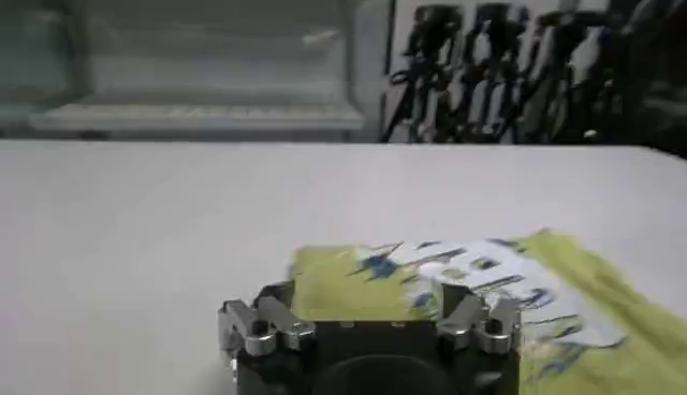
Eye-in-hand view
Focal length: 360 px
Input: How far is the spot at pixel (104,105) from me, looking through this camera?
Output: Somewhere near 105.7 centimeters.
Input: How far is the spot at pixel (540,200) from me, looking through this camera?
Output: Somewhere near 47.0 centimeters.
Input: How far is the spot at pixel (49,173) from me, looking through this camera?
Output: Somewhere near 45.4 centimeters.
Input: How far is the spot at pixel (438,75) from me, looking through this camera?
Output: Somewhere near 113.1 centimeters.
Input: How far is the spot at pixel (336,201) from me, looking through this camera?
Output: Somewhere near 43.3 centimeters.
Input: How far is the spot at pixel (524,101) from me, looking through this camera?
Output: Somewhere near 145.9 centimeters.
